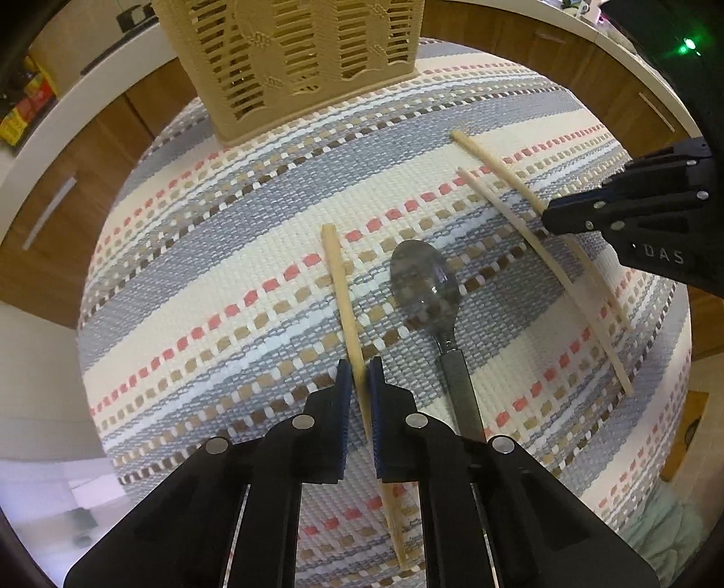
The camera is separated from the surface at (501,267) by 14.2 centimetres.
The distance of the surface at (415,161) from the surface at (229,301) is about 14.2 centimetres.
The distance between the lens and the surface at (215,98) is 13.0 centimetres.
